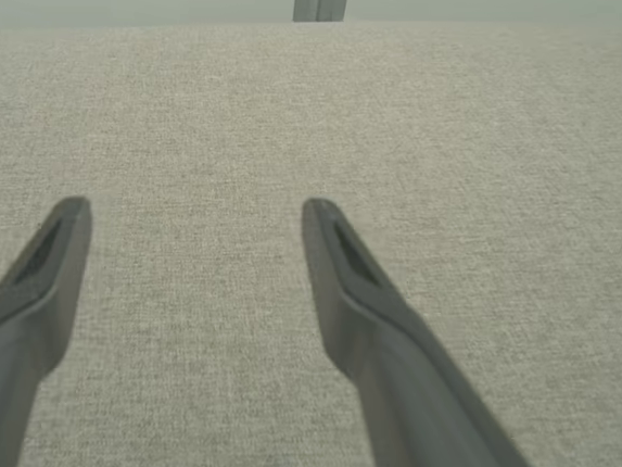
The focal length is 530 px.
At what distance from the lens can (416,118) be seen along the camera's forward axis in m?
0.303

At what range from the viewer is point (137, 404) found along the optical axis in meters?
0.168

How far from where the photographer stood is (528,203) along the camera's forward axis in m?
0.261

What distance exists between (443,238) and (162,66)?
0.202 meters

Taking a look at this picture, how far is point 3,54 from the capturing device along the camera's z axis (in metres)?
0.327

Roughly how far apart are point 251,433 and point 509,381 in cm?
8.8

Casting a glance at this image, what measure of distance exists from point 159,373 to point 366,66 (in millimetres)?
247

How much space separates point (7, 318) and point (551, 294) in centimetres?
20.4

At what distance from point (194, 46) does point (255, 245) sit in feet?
0.663

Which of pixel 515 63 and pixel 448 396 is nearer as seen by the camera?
pixel 448 396

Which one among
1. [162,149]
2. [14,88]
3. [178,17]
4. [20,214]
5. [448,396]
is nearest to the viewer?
[448,396]

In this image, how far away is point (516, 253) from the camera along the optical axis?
23.8cm

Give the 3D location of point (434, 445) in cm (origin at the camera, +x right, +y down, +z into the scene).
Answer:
(1.4, 2.5, 6.9)

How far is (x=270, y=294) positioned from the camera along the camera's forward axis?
205mm

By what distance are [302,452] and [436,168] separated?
6.05 inches

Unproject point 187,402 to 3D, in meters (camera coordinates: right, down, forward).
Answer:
(-0.040, 0.054, 0.171)

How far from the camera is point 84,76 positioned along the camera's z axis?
307 mm

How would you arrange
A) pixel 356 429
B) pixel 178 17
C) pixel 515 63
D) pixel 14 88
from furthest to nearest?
1. pixel 178 17
2. pixel 515 63
3. pixel 14 88
4. pixel 356 429

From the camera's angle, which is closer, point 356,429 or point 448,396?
point 448,396

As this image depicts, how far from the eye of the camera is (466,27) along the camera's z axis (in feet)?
1.433

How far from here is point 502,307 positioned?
21.8 centimetres

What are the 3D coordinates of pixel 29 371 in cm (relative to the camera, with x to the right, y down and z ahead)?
(-4.0, 2.0, 7.1)
